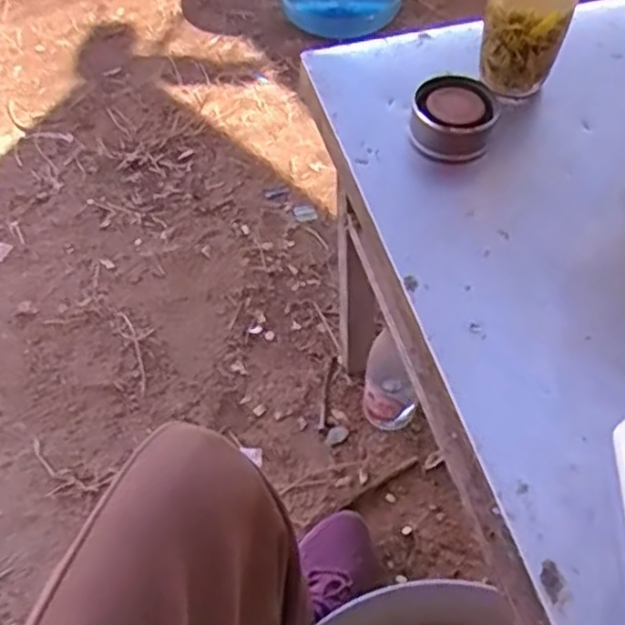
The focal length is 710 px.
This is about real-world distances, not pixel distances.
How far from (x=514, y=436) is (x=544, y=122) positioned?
1.005 ft

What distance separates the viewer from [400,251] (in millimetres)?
521

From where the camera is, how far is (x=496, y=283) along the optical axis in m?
0.507

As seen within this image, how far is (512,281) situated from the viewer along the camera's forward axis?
508 mm

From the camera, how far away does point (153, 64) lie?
5.000ft

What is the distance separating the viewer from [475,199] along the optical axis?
55.8 centimetres

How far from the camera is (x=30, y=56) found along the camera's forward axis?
153.6 cm

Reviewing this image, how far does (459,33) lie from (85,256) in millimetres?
732

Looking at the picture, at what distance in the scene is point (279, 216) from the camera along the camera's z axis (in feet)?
4.051

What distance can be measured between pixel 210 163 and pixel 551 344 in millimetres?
972

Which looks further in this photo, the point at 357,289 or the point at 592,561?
the point at 357,289

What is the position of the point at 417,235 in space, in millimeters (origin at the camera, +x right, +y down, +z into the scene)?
(78, -58, 526)

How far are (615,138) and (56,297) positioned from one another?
857 mm

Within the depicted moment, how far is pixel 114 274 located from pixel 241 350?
258 millimetres

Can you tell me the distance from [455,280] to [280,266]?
2.233 feet

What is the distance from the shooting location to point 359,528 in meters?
0.859

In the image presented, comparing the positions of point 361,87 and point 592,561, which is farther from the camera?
point 361,87

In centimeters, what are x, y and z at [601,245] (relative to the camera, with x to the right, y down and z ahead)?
(21.8, -5.1, 53.4)

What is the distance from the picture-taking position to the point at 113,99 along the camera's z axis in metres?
1.429

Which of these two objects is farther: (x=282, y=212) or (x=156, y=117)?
(x=156, y=117)

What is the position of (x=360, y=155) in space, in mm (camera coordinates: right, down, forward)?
(39, -130, 579)

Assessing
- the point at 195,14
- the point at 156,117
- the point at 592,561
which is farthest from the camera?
the point at 195,14

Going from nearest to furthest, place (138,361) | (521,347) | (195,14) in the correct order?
(521,347) < (138,361) < (195,14)
